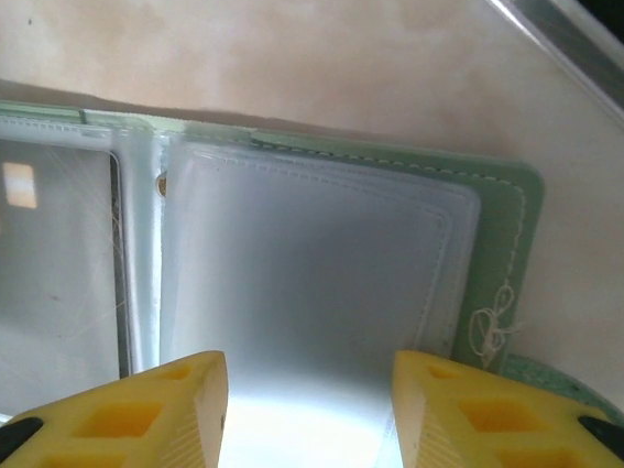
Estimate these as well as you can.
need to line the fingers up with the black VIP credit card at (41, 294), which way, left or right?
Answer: left
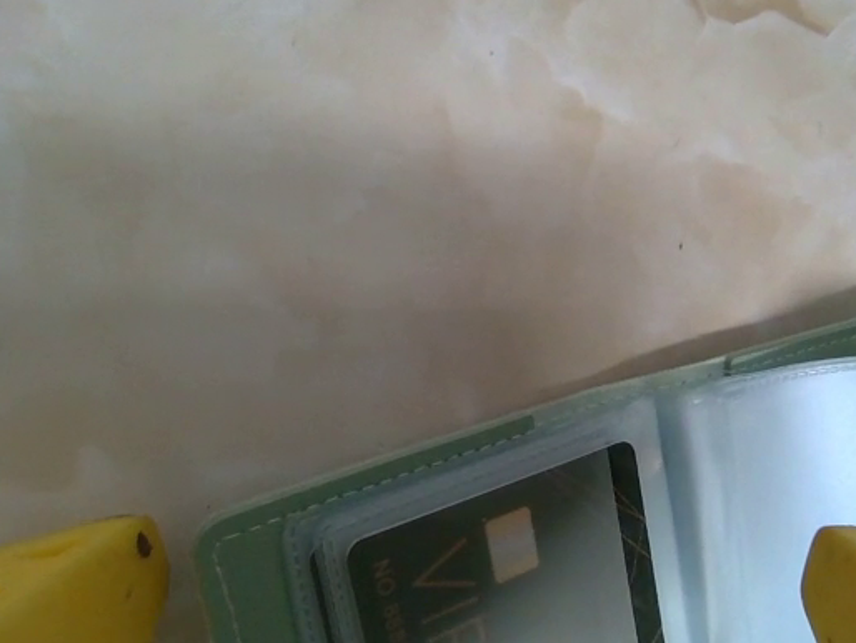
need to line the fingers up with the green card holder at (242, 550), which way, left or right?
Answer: left
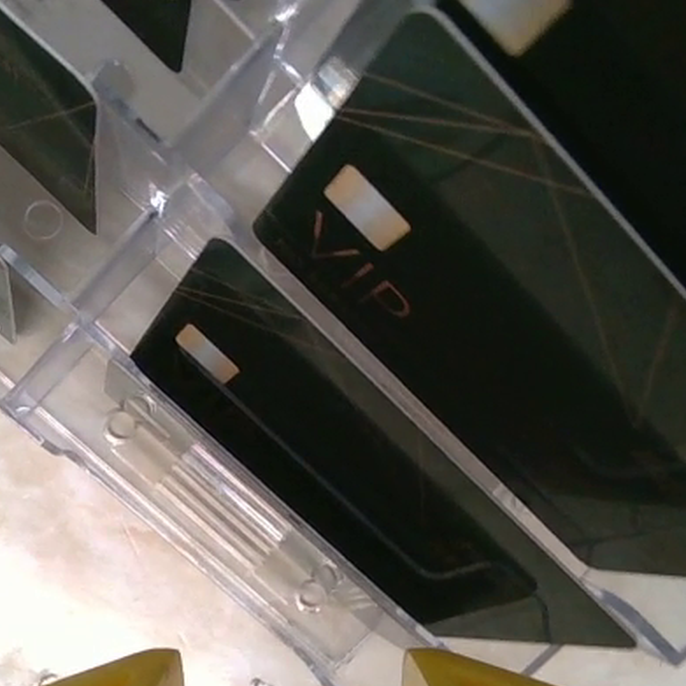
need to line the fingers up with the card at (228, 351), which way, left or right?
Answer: left
